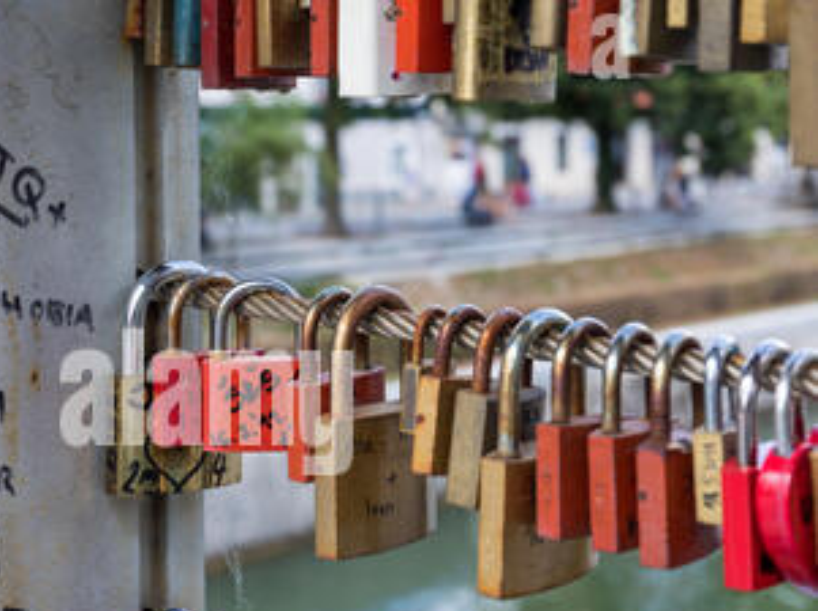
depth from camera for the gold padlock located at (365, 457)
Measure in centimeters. The depth is 75.1 cm.
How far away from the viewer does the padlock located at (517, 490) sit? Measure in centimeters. The depth is 70.5 cm.
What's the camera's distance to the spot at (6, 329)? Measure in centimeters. About 82.1 cm.
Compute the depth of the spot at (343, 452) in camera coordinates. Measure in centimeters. 74.8 cm or so.
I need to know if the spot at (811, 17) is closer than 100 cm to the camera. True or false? true
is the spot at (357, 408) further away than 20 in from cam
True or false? true
